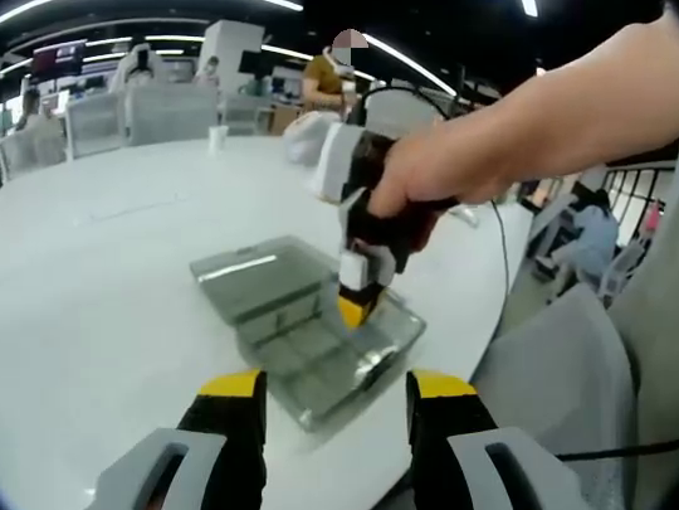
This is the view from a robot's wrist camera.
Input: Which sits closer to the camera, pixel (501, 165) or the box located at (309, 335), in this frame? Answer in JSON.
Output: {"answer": "pixel (501, 165)"}
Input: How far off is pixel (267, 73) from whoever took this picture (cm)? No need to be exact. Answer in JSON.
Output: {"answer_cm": 328}
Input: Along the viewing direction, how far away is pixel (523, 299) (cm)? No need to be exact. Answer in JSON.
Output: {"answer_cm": 198}
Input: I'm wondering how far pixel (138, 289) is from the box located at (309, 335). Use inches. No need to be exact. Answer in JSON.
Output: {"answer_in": 9}
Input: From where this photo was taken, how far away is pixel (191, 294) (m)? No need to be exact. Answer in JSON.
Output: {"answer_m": 0.28}
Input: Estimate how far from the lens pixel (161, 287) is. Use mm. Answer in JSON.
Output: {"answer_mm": 277}
